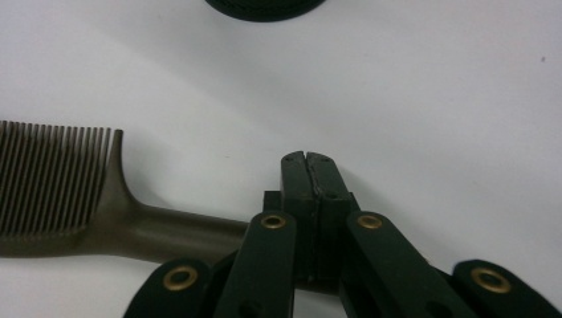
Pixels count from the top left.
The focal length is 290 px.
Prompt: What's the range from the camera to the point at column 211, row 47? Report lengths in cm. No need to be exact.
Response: Depth: 14 cm.

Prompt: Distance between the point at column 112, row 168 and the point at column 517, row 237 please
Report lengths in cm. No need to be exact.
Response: About 14 cm, straight-line.

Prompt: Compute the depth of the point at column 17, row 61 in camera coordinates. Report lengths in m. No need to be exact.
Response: Roughly 0.14 m from the viewpoint.

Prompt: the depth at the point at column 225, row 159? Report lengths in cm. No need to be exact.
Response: 12 cm from the camera.

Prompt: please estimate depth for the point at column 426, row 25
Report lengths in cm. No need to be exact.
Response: 14 cm or so.

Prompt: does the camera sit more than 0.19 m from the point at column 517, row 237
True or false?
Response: False.

